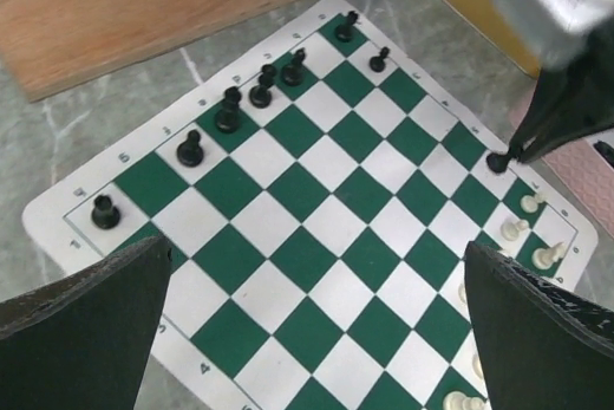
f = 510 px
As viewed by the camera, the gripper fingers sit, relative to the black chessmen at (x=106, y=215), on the right.
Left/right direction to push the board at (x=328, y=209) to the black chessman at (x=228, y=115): left.
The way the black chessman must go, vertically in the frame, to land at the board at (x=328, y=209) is down.
